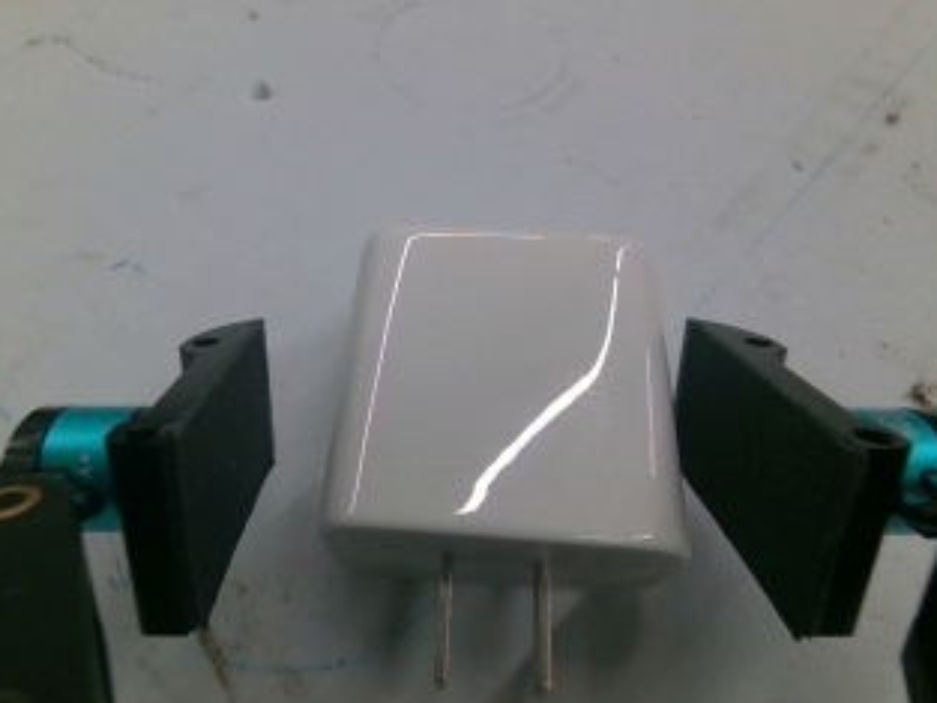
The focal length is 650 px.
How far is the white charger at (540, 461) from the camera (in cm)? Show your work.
Actual size ≈ 4.4 cm
Opposite edges: (333, 453), (677, 467)
Size in pixels = √((677 − 333)² + (467 − 453)²) = 344 px
Distance = focal length × actual size ÷ size in pixels = 650 × 4.4 ÷ 344 = 8.3 cm
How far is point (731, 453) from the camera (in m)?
0.083
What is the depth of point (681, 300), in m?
0.127
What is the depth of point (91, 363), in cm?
12.4
